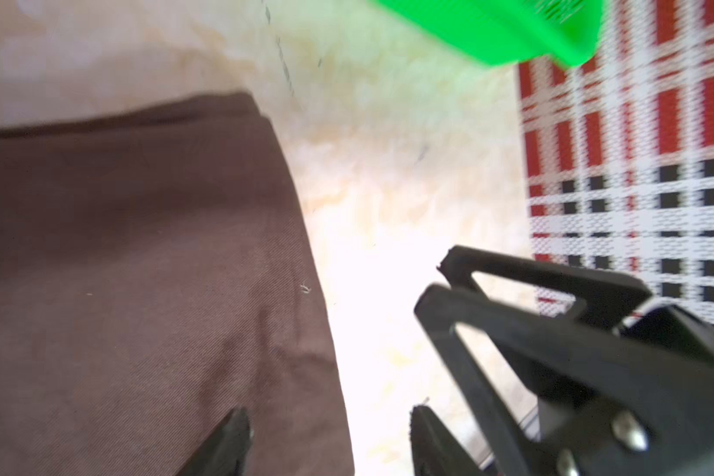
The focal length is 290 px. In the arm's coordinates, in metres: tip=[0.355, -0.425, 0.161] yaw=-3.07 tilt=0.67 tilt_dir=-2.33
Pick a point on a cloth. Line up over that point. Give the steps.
Cloth: pixel (109, 293)
Spot straight below the gripper: (246, 339)
Gap right in the image ≈ -0.068 m
Gap up in the image ≈ 0.032 m
Image right, in the arm's axes = (cos(yaw), sin(yaw)) = (cos(-3.07), sin(-3.07)) = (-0.997, -0.072)
Image up, in the arm's axes = (-sin(yaw), cos(yaw)) = (0.072, -0.997)
Move = gap right × image right + gap up × image up = -0.068 × (-0.997, -0.072) + 0.032 × (0.072, -0.997) = (0.070, -0.027) m
New position = tip + move = (0.355, -0.425) + (0.070, -0.027) = (0.425, -0.452) m
Distance to move = √(0.070² + (-0.027)²) = 0.075 m
Already lined up (within 0.02 m)? 0.075 ≥ 0.02, so no
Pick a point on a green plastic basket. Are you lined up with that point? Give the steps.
Green plastic basket: pixel (493, 27)
Spot straight below the gripper: (246, 339)
Gap right in the image ≈ 0.239 m
Gap up in the image ≈ 0.251 m
Image right, in the arm's axes = (cos(yaw), sin(yaw)) = (cos(-3.07), sin(-3.07)) = (-0.997, -0.072)
Image up, in the arm's axes = (-sin(yaw), cos(yaw)) = (0.072, -0.997)
Move = gap right × image right + gap up × image up = 0.239 × (-0.997, -0.072) + 0.251 × (0.072, -0.997) = (-0.220, -0.267) m
New position = tip + move = (0.355, -0.425) + (-0.220, -0.267) = (0.135, -0.692) m
Distance to move = √((-0.220)² + (-0.267)²) = 0.346 m
Lined up (within 0.02 m)? 0.346 ≥ 0.02, so no
